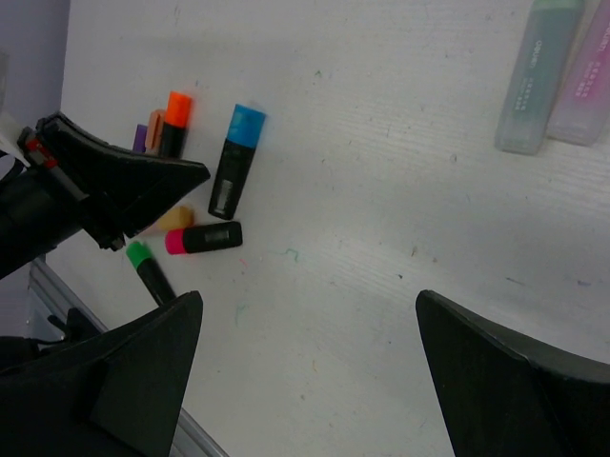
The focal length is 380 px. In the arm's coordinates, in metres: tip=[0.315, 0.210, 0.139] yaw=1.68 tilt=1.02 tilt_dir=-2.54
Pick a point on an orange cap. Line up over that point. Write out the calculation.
Orange cap: pixel (178, 105)
Where the gripper would land: (425, 257)
Gap right in the image ≈ -0.257 m
Gap up in the image ≈ 0.146 m
Image right, in the arm's axes = (cos(yaw), sin(yaw)) = (cos(1.68), sin(1.68)) = (-0.109, 0.994)
Image up, in the arm's axes = (-sin(yaw), cos(yaw)) = (-0.994, -0.109)
Move = gap right · image right + gap up · image up = -0.257 · (-0.109, 0.994) + 0.146 · (-0.994, -0.109) = (-0.117, -0.271) m
Target = tip + move = (0.315, 0.210) + (-0.117, -0.271) = (0.198, -0.061) m
Length of the move = √((-0.117)² + (-0.271)²) = 0.295 m
Lined up already (within 0.02 m)? 0.295 ≥ 0.02, so no
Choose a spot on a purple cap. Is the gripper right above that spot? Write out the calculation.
Purple cap: pixel (140, 132)
Where the gripper would land: (425, 257)
Gap right in the image ≈ -0.329 m
Gap up in the image ≈ 0.128 m
Image right, in the arm's axes = (cos(yaw), sin(yaw)) = (cos(1.68), sin(1.68)) = (-0.109, 0.994)
Image up, in the arm's axes = (-sin(yaw), cos(yaw)) = (-0.994, -0.109)
Move = gap right · image right + gap up · image up = -0.329 · (-0.109, 0.994) + 0.128 · (-0.994, -0.109) = (-0.091, -0.341) m
Target = tip + move = (0.315, 0.210) + (-0.091, -0.341) = (0.224, -0.131) m
Length of the move = √((-0.091)² + (-0.341)²) = 0.353 m
Lined up (within 0.02 m)? 0.353 ≥ 0.02, so no
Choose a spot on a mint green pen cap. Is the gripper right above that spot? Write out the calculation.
Mint green pen cap: pixel (138, 252)
Where the gripper would land: (425, 257)
Gap right in the image ≈ -0.344 m
Gap up in the image ≈ -0.012 m
Image right, in the arm's axes = (cos(yaw), sin(yaw)) = (cos(1.68), sin(1.68)) = (-0.109, 0.994)
Image up, in the arm's axes = (-sin(yaw), cos(yaw)) = (-0.994, -0.109)
Move = gap right · image right + gap up · image up = -0.344 · (-0.109, 0.994) + (-0.012) · (-0.994, -0.109) = (0.049, -0.341) m
Target = tip + move = (0.315, 0.210) + (0.049, -0.341) = (0.364, -0.131) m
Length of the move = √(0.049² + (-0.341)²) = 0.345 m
Lined up (within 0.02 m)? 0.345 ≥ 0.02, so no
